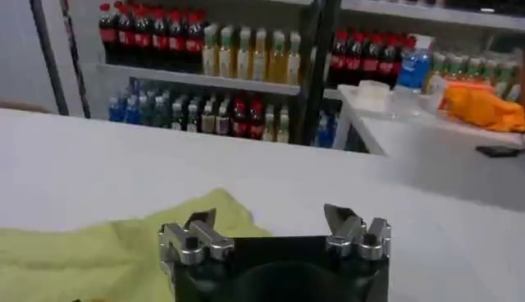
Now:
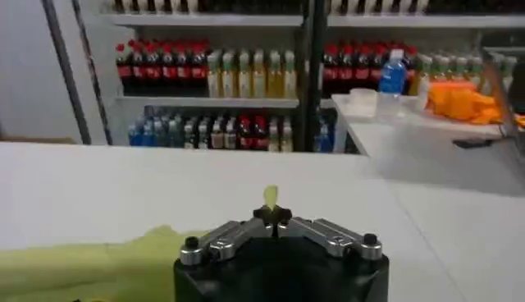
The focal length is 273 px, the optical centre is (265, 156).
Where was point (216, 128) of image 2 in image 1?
[207, 109]
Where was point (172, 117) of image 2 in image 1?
[160, 93]
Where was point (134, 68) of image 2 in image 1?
[120, 33]
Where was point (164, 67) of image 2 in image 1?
[154, 35]
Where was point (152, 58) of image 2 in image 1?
[141, 24]
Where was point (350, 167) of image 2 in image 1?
[368, 169]
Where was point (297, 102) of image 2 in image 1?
[298, 89]
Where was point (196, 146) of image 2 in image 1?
[184, 127]
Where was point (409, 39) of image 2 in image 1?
[421, 34]
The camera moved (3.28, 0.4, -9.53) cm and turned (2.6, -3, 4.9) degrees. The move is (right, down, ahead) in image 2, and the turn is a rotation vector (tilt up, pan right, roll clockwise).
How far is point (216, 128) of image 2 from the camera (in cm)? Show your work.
Same point in image 1: (207, 109)
Lens distortion: small
Without the rotation = (207, 109) rotated by (-2.6, 3, -4.9) degrees = (219, 126)
Disparity in x = 219 - 216 = 3 px, too small to triangulate
Depth ≈ 137.1 cm
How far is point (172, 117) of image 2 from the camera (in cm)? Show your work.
Same point in image 1: (160, 93)
Lens distortion: small
Without the rotation = (160, 93) rotated by (-2.6, 3, -4.9) degrees = (173, 115)
Disparity in y = 115 - 117 = -2 px, too small to triangulate
Depth ≈ 146.8 cm
